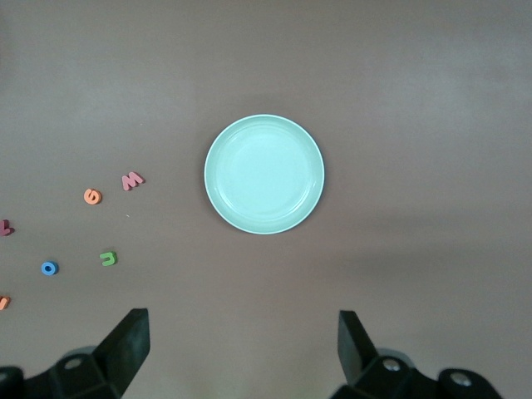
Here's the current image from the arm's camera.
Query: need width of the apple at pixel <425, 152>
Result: Apple not visible
Query: how wide would u say the green plate at pixel <263, 173> is
Result: 0.200 metres
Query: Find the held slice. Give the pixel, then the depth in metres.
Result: Not in this picture
